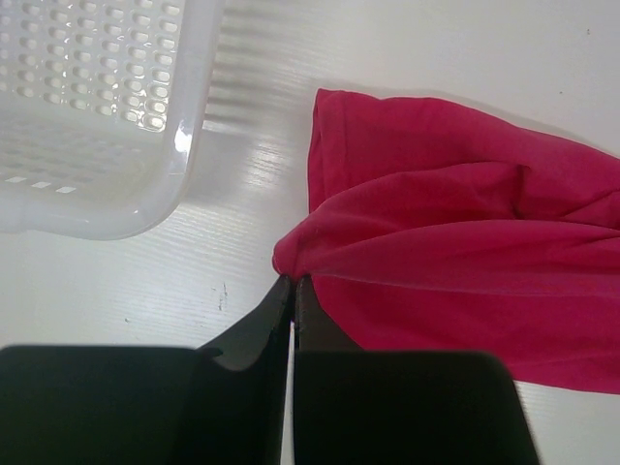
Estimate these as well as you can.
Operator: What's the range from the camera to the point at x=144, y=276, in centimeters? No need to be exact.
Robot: 26 centimeters
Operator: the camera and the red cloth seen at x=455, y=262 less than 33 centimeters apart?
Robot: yep
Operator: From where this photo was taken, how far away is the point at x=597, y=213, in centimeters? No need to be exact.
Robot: 24 centimeters
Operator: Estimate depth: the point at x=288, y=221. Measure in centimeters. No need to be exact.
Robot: 26 centimeters
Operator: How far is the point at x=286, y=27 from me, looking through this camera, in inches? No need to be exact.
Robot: 9 inches
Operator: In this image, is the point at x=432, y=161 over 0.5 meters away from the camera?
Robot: nope
